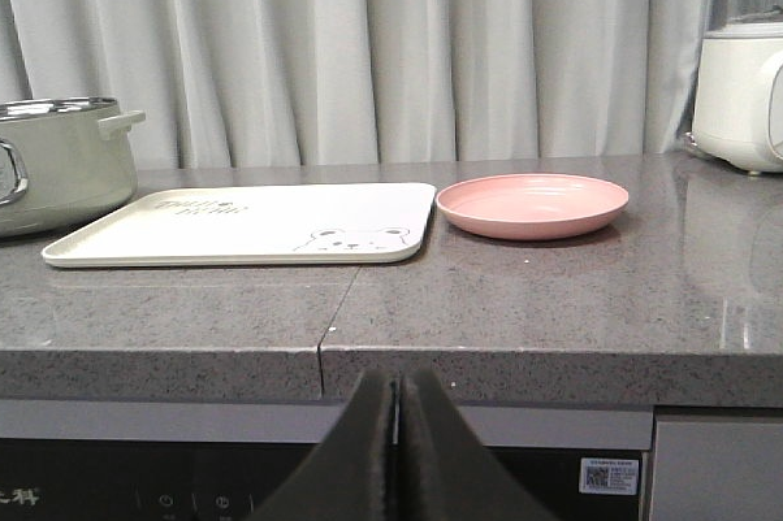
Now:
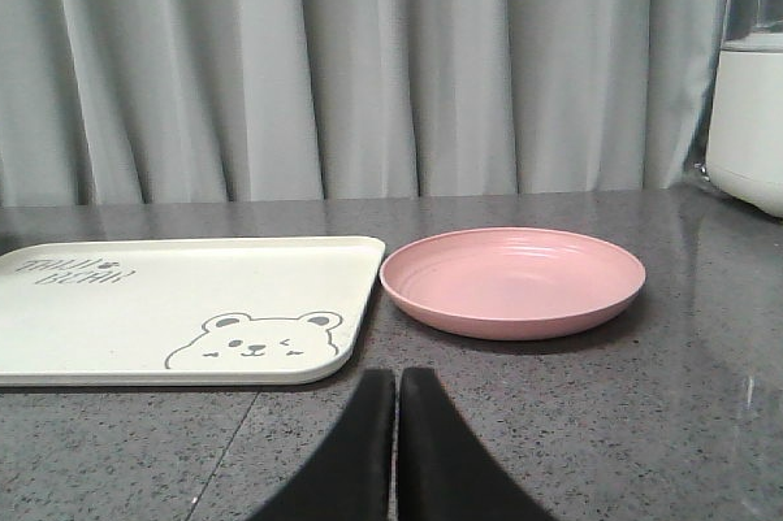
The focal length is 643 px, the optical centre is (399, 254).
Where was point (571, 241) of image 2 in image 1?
[578, 181]
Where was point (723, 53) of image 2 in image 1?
[705, 41]
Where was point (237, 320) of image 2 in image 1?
[334, 232]
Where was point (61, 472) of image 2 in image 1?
[247, 301]
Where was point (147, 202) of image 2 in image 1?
[235, 166]
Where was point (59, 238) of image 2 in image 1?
[176, 190]
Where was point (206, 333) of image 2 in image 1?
[314, 239]
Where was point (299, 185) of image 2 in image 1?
[359, 152]
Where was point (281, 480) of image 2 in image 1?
[387, 302]
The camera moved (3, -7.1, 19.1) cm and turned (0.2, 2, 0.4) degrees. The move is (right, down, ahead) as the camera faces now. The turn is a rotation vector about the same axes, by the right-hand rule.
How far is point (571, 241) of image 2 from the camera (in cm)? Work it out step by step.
Match in image 1: (578, 181)
Lens distortion: small
With the camera's turn undone = (578, 181) rotated by (-0.2, -2, -0.4) degrees = (553, 183)
Parallax in y = 183 - 241 = -58 px
Pixels from centre = 183 - 254 = -71 px
Depth = (focal length · move down - pixels from centre · move ahead) / parallax = (643 · (-7.1) - (-71) · 19.1) / (-58) = (-4565.3 - (-1356.1)) / (-58) = -3209.2 / (-58) = 55.3 cm
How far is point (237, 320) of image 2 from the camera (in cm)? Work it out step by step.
Match in image 1: (334, 232)
Lens distortion: small
With the camera's turn undone = (334, 232) rotated by (-0.2, -2, -0.4) degrees = (311, 235)
Parallax in y = 235 - 320 = -85 px
Pixels from centre = 235 - 254 = -19 px
Depth = (focal length · move down - pixels from centre · move ahead) / parallax = (643 · (-7.1) - (-19) · 19.1) / (-85) = (-4565.3 - (-362.9)) / (-85) = -4202.4 / (-85) = 49.4 cm
